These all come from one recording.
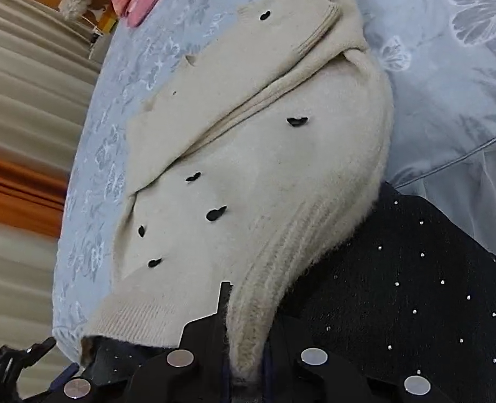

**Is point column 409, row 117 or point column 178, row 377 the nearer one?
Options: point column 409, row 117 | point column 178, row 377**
point column 178, row 377

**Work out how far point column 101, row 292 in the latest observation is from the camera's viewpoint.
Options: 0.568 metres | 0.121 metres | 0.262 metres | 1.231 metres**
0.568 metres

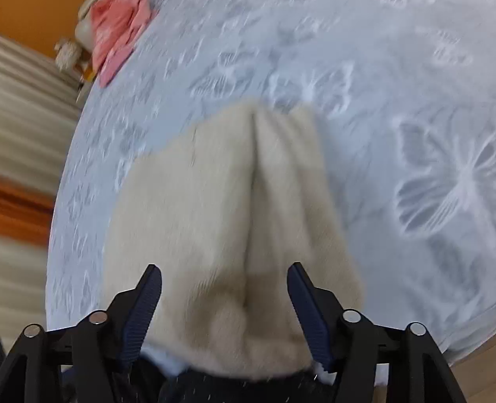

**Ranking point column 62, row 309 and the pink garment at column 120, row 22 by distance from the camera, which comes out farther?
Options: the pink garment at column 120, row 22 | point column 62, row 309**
the pink garment at column 120, row 22

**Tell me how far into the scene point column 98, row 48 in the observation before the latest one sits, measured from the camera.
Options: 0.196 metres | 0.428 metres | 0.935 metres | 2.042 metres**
2.042 metres

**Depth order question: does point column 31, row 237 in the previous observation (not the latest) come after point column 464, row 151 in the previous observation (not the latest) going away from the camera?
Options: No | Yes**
Yes

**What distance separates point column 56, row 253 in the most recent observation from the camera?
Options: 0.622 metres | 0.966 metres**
0.622 metres

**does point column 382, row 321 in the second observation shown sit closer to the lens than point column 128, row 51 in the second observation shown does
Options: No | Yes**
Yes

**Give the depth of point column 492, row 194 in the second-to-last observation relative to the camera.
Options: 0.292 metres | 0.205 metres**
0.205 metres

